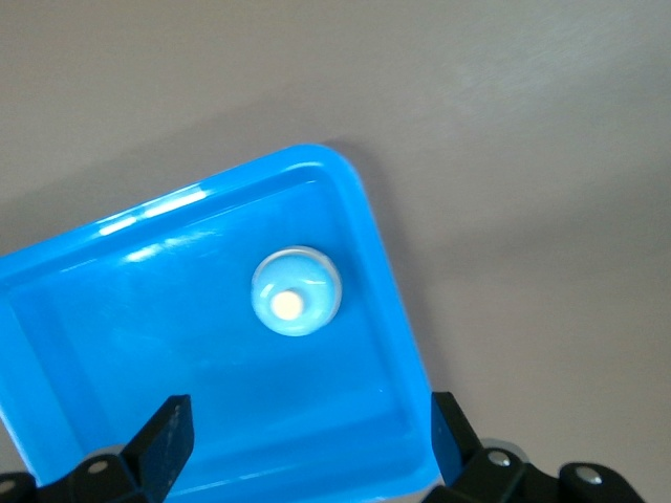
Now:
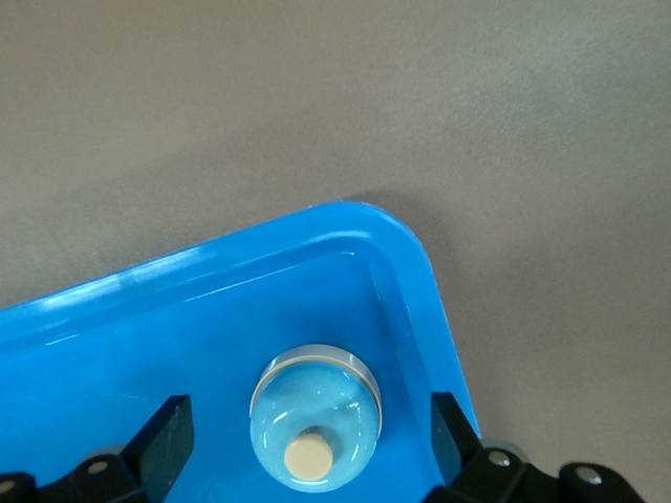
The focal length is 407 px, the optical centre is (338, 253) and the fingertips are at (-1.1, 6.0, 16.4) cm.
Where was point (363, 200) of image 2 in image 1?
[323, 146]
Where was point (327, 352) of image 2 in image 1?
[302, 248]
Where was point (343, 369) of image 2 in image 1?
[312, 258]
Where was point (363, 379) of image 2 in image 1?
[326, 265]
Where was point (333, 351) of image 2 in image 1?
[306, 248]
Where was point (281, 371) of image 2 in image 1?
[272, 260]
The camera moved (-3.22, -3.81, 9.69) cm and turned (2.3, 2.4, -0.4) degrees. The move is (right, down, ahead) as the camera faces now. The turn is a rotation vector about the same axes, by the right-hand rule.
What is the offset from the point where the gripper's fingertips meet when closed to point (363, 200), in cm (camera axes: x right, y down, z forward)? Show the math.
In image 1: (323, 146)
Lens distortion: small
With the camera's turn undone = (323, 146) rotated by (-2.3, -2.4, 0.4) degrees = (307, 163)
Parallax in x = 307 - 363 = -56 px
Pixels from centre = 307 - 338 = -31 px
Depth = (focal length * move right - pixels from centre * move ahead) / parallax = (407 * (-3.22) - (-31) * 9.69) / (-56) = (-1310.54 - (-300.39)) / (-56) = -1010.15 / (-56) = 18.0 cm
Right of the camera = (x - centre x) * depth / focal length = (363 - 338) * 18.0 / 407 = 1.1 cm
Down from the camera = (y - centre y) * depth / focal length = (200 - 253) * 18.0 / 407 = -2.3 cm
From the fingertips = (right, down, depth) - fingertips = (1.1, -2.3, 18.0) - (-1.1, 6.0, 16.4) = (2.2, -8.3, 1.6) cm
Would closing now pinch that exact spot? no
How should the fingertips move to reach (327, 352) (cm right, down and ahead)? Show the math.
In image 1: (302, 248)
Lens distortion: small
With the camera's turn undone = (302, 248) rotated by (-2.3, -2.4, 0.4) degrees = (285, 264)
Parallax in y = 264 - 352 = -88 px
Pixels from centre = 264 - 253 = 11 px
Depth = (focal length * move down - pixels from centre * move ahead) / parallax = (407 * (-3.81) - 11 * 9.69) / (-88) = (-1550.67 - 106.59) / (-88) = -1657.26 / (-88) = 18.8 cm
Right of the camera = (x - centre x) * depth / focal length = (327 - 338) * 18.8 / 407 = -0.5 cm
Down from the camera = (y - centre y) * depth / focal length = (352 - 253) * 18.8 / 407 = 4.6 cm
From the fingertips = (right, down, depth) - fingertips = (-0.5, 4.6, 18.8) - (-1.1, 6.0, 16.4) = (0.6, -1.4, 2.4) cm
Would closing now pinch that exact spot? no
